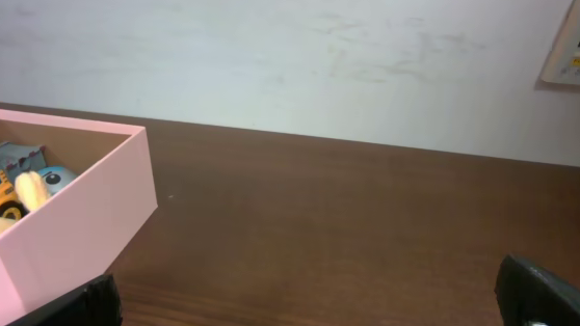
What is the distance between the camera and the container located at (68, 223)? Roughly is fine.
Depth: 25 cm.
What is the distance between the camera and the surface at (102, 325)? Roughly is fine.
Depth: 8 cm.
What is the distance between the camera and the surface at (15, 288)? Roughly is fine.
Depth: 21 cm.
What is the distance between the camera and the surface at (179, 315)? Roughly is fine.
Depth: 28 cm.
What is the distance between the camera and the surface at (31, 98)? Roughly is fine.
Depth: 65 cm.
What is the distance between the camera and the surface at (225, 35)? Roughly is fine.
Depth: 56 cm.
